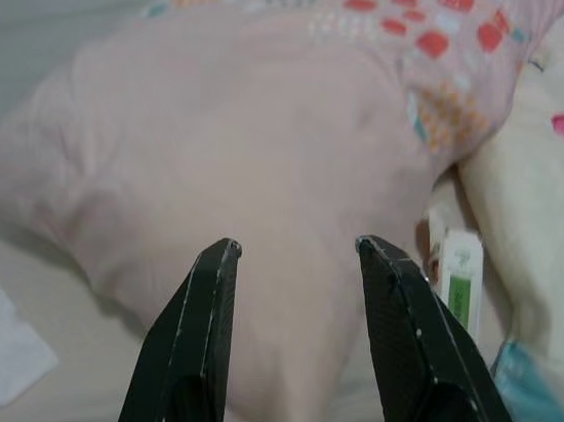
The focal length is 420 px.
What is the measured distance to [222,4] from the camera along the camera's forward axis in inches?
15.43

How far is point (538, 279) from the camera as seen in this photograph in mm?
325

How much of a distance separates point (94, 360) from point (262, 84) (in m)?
0.258

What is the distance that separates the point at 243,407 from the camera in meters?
0.235

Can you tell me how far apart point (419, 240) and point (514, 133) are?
15.6 centimetres

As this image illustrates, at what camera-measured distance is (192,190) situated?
26.6 centimetres

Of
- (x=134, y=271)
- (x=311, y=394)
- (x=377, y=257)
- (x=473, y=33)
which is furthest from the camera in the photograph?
(x=473, y=33)

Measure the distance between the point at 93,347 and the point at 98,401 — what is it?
0.043 meters

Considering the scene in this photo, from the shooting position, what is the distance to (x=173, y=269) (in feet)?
0.838

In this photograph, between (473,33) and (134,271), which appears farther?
(473,33)

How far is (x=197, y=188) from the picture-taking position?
10.49 inches

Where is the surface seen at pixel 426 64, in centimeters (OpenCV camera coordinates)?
(11.6, -11.9, 34.3)

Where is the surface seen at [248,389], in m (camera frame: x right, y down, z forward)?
(-0.019, 0.100, 0.235)

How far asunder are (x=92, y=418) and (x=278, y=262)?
0.676 ft

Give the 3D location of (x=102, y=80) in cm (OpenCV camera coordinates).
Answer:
(-14.4, -10.4, 33.2)

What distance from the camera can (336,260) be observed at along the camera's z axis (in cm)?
26.0

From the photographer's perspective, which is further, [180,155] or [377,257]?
[180,155]

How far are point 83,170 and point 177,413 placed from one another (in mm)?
261

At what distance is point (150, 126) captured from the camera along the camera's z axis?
296 mm

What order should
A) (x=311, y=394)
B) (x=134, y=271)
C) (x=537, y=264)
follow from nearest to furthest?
(x=311, y=394), (x=134, y=271), (x=537, y=264)

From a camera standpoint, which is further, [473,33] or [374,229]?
[473,33]

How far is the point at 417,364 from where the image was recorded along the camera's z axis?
7.3cm
